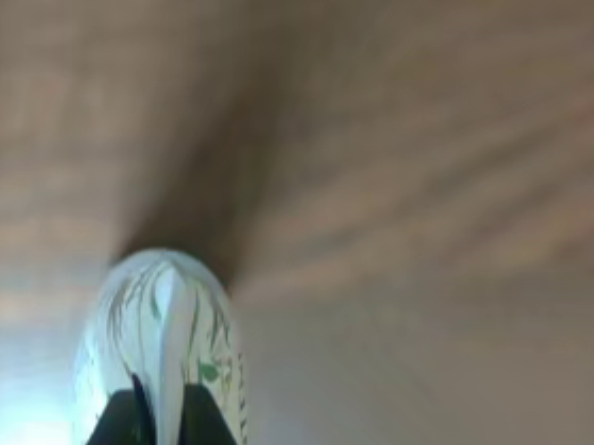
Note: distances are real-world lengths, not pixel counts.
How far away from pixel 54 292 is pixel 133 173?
59 mm

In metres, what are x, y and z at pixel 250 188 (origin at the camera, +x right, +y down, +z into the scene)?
(-0.019, -0.014, 0.276)

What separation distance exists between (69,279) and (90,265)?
1.1 cm

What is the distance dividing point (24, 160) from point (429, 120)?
161 millimetres

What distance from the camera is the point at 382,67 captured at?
0.28 metres

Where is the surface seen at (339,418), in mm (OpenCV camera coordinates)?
(15, 78, 287)

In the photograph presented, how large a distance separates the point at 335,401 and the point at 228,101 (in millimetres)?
127

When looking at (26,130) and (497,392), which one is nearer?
(26,130)

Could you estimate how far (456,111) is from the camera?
0.925ft

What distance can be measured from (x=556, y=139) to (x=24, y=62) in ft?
0.69

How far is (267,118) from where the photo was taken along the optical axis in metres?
0.27

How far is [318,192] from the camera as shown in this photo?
0.914 ft

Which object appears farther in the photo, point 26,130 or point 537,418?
point 537,418

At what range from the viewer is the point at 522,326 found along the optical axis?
292 mm

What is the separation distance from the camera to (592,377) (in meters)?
0.30

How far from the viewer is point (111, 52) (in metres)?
0.27

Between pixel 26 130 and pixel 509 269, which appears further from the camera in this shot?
pixel 509 269

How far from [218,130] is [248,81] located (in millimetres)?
23

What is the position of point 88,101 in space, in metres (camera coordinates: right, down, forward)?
(-0.083, -0.049, 0.266)

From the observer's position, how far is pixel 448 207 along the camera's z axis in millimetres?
285

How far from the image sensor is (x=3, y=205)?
265mm
